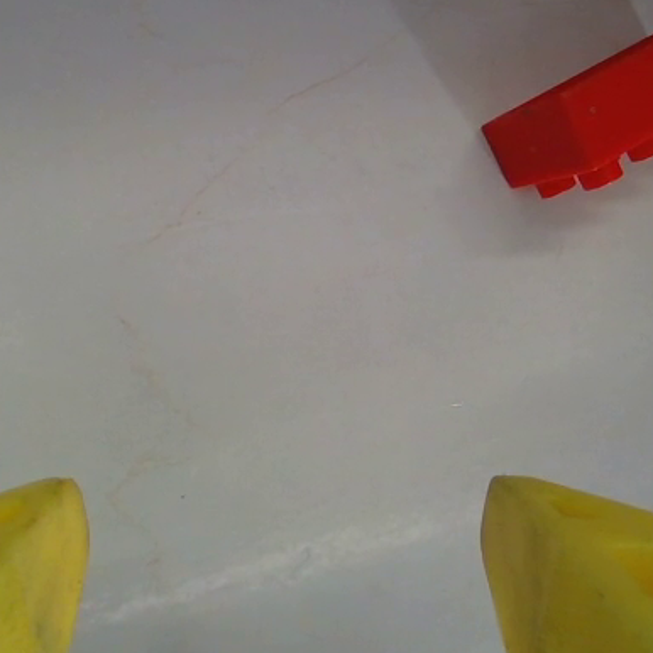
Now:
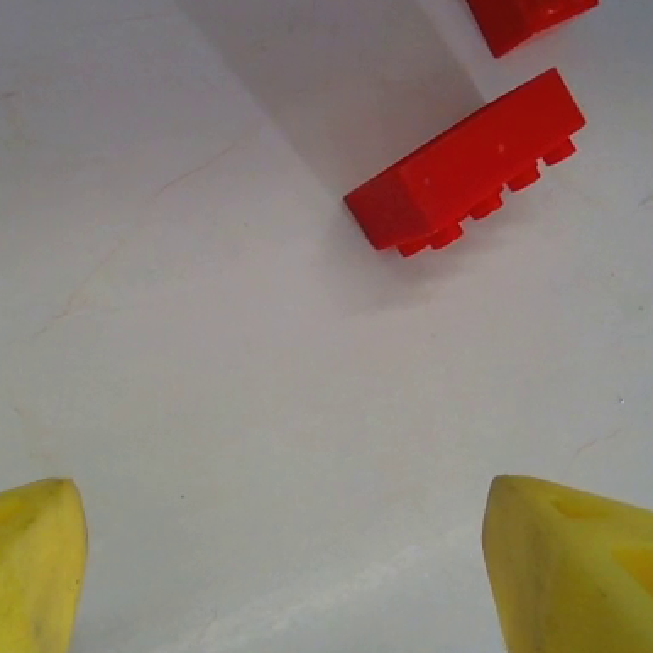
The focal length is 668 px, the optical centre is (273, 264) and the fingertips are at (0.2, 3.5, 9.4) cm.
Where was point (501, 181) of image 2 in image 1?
out of view
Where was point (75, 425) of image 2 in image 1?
[179, 344]
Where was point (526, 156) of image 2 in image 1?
out of view
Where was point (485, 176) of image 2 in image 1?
[649, 113]
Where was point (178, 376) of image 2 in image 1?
[290, 303]
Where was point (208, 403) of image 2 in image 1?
[318, 335]
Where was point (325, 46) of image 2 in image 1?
out of view
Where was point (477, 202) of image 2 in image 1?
[639, 142]
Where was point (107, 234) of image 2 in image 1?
[227, 143]
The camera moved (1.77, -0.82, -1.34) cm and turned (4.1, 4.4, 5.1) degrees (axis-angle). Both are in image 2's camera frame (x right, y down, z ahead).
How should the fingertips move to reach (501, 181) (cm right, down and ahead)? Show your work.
Match in image 1: out of view, so can't triangulate
Depth by eye ≈ 17.7 cm
Right of the camera = (x − centre x) × depth ÷ focal length = (501 − 273) × 17.7 ÷ 668 = 6.0 cm
Down from the camera = (y − centre y) × depth ÷ focal length = (181 − 264) × 17.7 ÷ 668 = -2.2 cm
From the fingertips = (right, down, depth) − fingertips = (6.0, -2.2, 17.7) − (0.2, 3.5, 9.4) = (5.8, -5.7, 8.3) cm
Between the fingers? no
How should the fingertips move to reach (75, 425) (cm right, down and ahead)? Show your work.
Match in image 1: (179, 344)
Lens distortion: small
Without the rotation = (179, 344) rotated by (-4.1, -4.4, -5.1) degrees = (135, 405)
Disparity in x = 135 − 75 = 60 px
Pixels from centre = 135 − 273 = -138 px
Depth = (focal length × move right − pixels from centre × move ahead) ÷ disparity = (668 × 1.77 − (-138) × (-1.34)) ÷ 60 = (1182.36 − 184.92) ÷ 60 = 997.44 ÷ 60 = 16.6 cm
Right of the camera = (x − centre x) × depth ÷ focal length = (75 − 273) × 16.6 ÷ 668 = -4.9 cm
Down from the camera = (y − centre y) × depth ÷ focal length = (425 − 264) × 16.6 ÷ 668 = 4.0 cm
From the fingertips = (right, down, depth) − fingertips = (-4.9, 4.0, 16.6) − (0.2, 3.5, 9.4) = (-5.1, 0.5, 7.2) cm
Between the fingers? no
